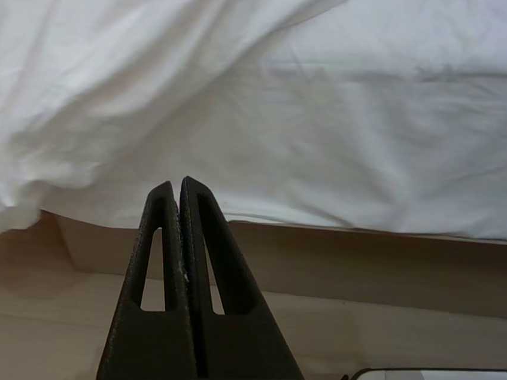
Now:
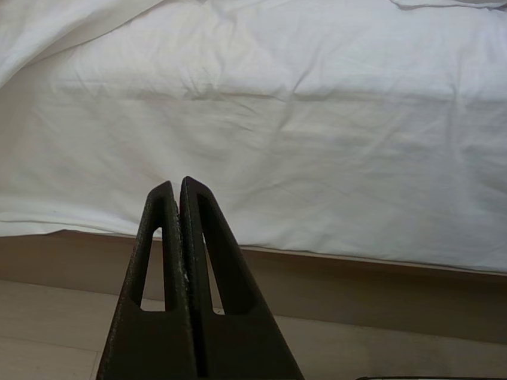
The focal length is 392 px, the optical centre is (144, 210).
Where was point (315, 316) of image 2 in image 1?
[445, 307]
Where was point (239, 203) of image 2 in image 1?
[437, 190]
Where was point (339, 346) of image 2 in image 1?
[473, 337]
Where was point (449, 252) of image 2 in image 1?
out of view
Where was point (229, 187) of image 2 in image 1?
[434, 173]
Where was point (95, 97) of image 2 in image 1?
[309, 80]
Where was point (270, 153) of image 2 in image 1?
[495, 137]
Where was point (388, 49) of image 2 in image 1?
out of view
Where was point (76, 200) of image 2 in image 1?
[246, 189]
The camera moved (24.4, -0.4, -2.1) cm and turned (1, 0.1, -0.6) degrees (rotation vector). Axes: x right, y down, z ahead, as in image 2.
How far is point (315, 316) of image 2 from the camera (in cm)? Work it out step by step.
Match in image 1: (445, 307)
Lens distortion: small
With the camera's turn undone = (445, 307) rotated by (-1, -0.1, 0.6) degrees = (444, 317)
Disparity in x = 444 - 315 = 129 px
Pixels from centre = 444 - 144 = 300 px
Depth = (focal length · move right - pixels from centre · move ahead) / disparity = (392 · 24.4 - 300 · (-2.1)) / 129 = (9564.8 - (-630)) / 129 = 10194.8 / 129 = 79.0 cm
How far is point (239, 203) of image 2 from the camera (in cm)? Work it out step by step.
Match in image 1: (437, 190)
Lens distortion: small
With the camera's turn undone = (437, 190) rotated by (-1, -0.1, 0.6) degrees = (436, 200)
Disparity in x = 436 - 239 = 197 px
Pixels from centre = 436 - 144 = 292 px
Depth = (focal length · move right - pixels from centre · move ahead) / disparity = (392 · 24.4 - 292 · (-2.1)) / 197 = (9564.8 - (-613.2)) / 197 = 10178 / 197 = 51.7 cm
